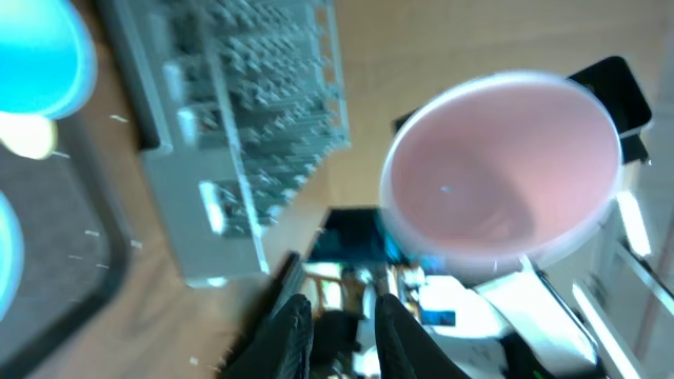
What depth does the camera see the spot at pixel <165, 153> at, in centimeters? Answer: Around 32.2 centimeters
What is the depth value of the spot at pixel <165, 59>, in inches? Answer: Around 11.5 inches
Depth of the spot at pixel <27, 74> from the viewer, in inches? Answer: Around 7.1 inches
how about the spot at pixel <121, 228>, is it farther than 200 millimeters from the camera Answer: Yes
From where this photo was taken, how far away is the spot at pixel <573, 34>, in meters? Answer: Around 0.730 meters
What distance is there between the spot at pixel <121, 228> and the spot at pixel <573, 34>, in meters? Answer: Around 0.898 meters
